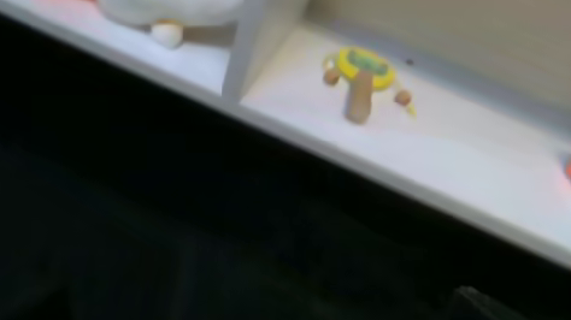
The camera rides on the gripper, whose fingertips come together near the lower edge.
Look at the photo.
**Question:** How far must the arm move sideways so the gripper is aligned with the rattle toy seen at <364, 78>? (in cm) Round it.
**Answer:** right by 8 centimeters

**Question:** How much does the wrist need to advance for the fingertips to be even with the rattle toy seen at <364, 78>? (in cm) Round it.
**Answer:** 23 centimeters

